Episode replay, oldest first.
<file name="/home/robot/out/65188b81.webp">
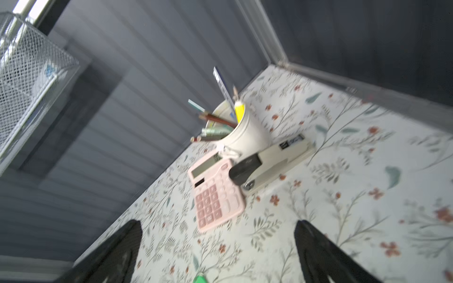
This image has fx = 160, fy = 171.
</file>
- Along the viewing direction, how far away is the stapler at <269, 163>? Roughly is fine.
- It's roughly 0.27 metres from the lens.
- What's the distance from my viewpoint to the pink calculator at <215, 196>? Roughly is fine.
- About 0.34 metres.
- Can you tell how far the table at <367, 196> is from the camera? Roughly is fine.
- About 0.20 metres from the camera.
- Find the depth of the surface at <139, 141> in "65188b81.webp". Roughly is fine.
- 0.53 metres or so.
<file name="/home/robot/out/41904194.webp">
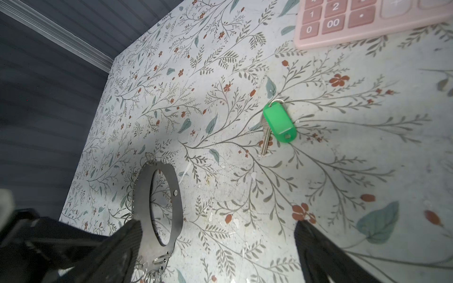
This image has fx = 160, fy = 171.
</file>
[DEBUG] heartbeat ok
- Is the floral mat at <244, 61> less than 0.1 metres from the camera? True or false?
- False.
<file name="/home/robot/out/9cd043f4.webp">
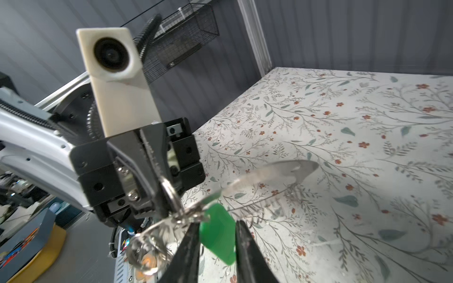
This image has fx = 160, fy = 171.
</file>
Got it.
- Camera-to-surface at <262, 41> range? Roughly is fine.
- 0.75 metres, roughly.
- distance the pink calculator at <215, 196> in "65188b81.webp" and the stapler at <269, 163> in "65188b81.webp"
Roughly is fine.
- The distance is about 0.14 metres.
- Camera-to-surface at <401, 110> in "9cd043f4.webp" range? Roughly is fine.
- Around 0.33 metres.
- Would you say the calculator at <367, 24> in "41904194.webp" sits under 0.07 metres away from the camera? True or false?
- False.
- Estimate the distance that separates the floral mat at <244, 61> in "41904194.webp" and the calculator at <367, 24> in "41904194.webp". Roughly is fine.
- I'd say 0.13 metres.
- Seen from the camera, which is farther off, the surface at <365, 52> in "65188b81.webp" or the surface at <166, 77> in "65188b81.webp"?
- The surface at <166, 77> in "65188b81.webp" is the more distant one.
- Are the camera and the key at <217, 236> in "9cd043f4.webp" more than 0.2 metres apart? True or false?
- False.
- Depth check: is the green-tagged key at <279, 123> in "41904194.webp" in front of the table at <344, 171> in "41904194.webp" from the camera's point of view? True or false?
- False.
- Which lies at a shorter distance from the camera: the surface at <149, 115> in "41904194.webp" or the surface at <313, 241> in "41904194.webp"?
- The surface at <313, 241> in "41904194.webp" sits closer.
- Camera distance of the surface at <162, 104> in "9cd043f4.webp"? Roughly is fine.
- The camera is 0.69 metres from the surface at <162, 104> in "9cd043f4.webp".
